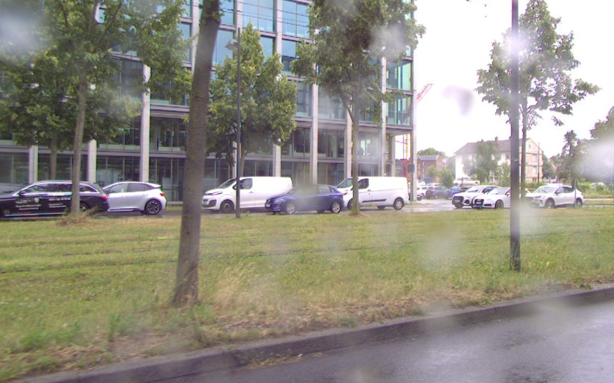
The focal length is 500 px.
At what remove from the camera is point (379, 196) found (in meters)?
29.8

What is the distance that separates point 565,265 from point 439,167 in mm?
67833

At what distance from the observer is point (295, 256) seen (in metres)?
8.42

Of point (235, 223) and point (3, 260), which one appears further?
point (235, 223)

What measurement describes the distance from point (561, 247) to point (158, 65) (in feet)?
41.1

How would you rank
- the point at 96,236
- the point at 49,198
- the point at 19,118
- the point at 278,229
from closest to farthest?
the point at 96,236
the point at 278,229
the point at 49,198
the point at 19,118

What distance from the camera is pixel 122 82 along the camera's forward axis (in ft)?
51.8

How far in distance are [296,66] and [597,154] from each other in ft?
136

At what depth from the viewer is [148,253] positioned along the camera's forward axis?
8540 mm

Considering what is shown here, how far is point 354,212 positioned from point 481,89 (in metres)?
10.0

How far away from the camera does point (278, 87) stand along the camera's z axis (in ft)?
100

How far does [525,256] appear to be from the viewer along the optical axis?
26.7 ft

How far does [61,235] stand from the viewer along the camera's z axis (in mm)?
10790

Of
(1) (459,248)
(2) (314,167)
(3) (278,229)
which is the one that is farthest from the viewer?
(2) (314,167)

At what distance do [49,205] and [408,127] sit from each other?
128 ft

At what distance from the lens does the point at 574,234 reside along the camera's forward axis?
40.9ft

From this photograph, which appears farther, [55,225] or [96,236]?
[55,225]

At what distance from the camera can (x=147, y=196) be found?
23873 mm

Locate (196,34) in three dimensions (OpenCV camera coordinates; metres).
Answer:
(-1.07, -1.46, 4.78)

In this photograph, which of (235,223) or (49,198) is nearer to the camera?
(235,223)

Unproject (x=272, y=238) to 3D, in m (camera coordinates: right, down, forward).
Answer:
(-0.72, 0.94, 10.55)

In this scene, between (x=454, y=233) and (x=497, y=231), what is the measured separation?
138 cm

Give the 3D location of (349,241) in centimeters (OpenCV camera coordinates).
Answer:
(87, 98, 1031)
